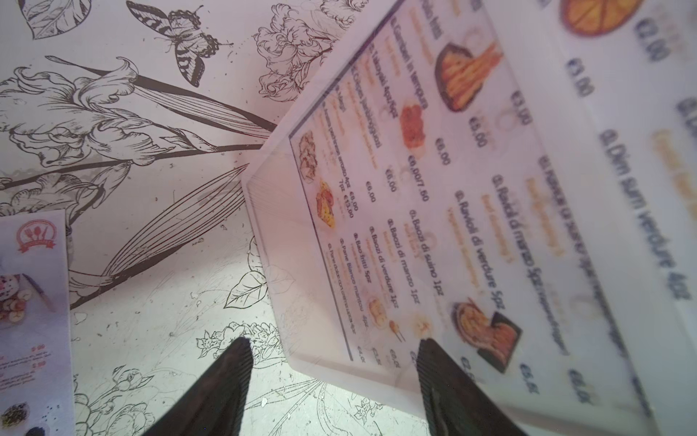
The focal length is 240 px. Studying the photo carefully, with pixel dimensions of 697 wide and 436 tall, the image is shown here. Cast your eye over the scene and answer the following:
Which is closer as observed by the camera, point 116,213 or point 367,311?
point 367,311

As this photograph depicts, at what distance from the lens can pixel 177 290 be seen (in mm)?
199

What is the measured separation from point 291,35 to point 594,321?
13.90 inches

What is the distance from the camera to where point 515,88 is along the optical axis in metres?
0.070

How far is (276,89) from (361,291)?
239 mm

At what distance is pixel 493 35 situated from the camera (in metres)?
0.073

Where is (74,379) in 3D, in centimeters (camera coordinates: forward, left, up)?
(16.6, 18.0, -10.6)

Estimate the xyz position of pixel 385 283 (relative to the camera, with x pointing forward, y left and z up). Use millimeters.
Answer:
(114, -22, -30)

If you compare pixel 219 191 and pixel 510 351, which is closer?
pixel 510 351

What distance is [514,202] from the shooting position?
72mm

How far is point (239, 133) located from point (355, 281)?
0.194m

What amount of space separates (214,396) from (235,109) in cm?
24.7

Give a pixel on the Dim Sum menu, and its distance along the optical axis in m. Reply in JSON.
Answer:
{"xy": [452, 189], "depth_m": 0.085}

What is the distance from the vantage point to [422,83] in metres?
0.088

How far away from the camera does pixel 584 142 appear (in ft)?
0.203

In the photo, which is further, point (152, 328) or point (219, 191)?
point (219, 191)

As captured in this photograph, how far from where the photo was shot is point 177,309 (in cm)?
19.6

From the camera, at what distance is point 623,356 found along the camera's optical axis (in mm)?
61
